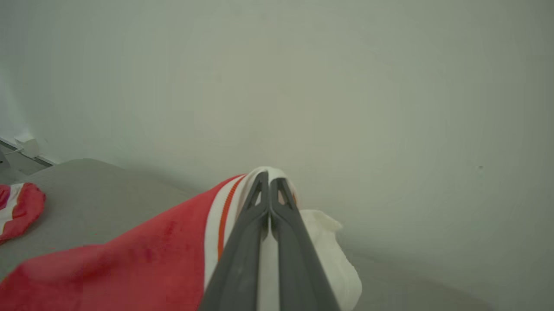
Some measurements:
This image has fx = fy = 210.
Using depth, how far is point (47, 67) from point (72, 67)? (in centimeters) 11.9 centimeters
Using depth, how far is point (417, 252) from point (67, 33)? (in centimeters) 109.8 centimeters
Using depth, how far is point (181, 103) from point (333, 25)? (in centimeters) 39.2 centimeters
From where the camera is, is point (47, 67) the more distant one compared to point (194, 81)? Write 1 for yes and 0 for no. 1
For this image, determine the depth of point (181, 103). (in centimeters) 53.8 centimeters
Say the depth of point (72, 67). (in centimeters) 58.9 centimeters
